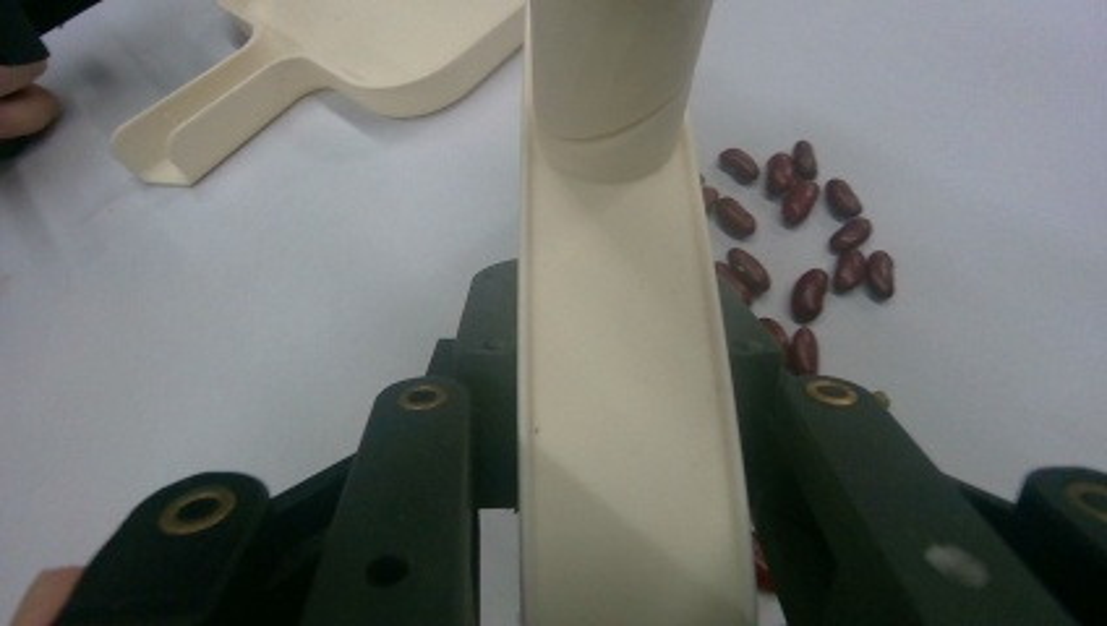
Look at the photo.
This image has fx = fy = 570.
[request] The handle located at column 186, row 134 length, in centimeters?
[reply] ~8.5 centimeters.
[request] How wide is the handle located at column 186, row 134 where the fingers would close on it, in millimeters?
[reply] ~34 millimeters.
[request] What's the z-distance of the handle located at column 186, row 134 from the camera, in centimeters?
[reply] ~22.6 centimeters.
